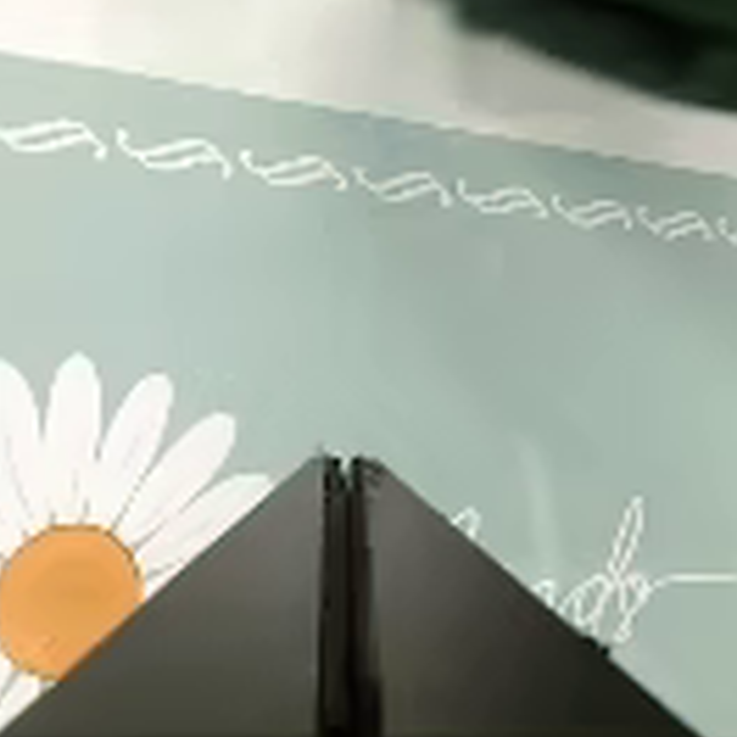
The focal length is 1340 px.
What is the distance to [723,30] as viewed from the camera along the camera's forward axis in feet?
1.427

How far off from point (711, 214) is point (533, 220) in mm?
73

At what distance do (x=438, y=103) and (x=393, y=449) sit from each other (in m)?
0.099

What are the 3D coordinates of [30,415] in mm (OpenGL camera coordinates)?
(-80, -11, -321)

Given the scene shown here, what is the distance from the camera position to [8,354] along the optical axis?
31.8cm

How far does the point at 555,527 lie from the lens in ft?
1.327

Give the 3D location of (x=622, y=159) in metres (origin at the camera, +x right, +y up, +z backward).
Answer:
(0.079, 0.065, -0.416)

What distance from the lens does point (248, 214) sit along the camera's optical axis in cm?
35.0

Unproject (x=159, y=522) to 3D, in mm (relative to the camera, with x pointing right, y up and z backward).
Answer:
(-52, -38, -338)

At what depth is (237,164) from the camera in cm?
34.8

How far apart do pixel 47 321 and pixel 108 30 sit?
74 mm

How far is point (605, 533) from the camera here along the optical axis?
414 mm

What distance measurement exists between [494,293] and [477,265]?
0.010 metres

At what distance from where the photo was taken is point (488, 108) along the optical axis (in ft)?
1.275

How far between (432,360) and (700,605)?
0.429 ft

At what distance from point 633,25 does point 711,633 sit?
0.197 m

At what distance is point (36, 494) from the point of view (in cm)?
32.2

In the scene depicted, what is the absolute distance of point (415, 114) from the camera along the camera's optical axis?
37.6 centimetres
